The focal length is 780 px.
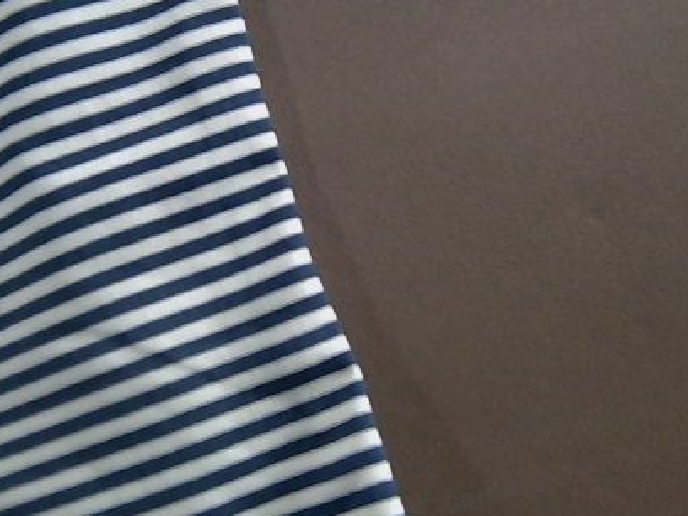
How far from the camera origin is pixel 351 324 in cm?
16.0

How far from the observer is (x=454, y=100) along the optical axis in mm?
157

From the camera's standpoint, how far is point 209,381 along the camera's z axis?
0.152 metres

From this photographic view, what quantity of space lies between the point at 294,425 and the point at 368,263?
35mm

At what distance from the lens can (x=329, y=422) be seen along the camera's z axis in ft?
0.498

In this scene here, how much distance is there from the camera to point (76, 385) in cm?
15.3

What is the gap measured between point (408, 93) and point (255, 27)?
0.036 metres

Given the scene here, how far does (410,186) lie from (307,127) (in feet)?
0.081

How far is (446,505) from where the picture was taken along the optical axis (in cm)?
15.6

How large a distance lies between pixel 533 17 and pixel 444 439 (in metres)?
0.086

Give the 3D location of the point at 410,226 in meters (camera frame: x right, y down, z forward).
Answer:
(0.013, -0.006, 0.158)

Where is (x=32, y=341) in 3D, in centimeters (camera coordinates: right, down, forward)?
(-6.2, 1.7, 15.4)

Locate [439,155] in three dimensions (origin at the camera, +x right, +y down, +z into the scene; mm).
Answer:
(19, -21, 157)

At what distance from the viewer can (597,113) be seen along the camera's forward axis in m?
0.153

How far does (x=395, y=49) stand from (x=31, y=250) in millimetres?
84

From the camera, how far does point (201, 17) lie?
6.25 inches

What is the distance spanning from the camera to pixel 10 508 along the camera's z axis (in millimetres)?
153

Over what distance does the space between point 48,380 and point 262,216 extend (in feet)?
0.175
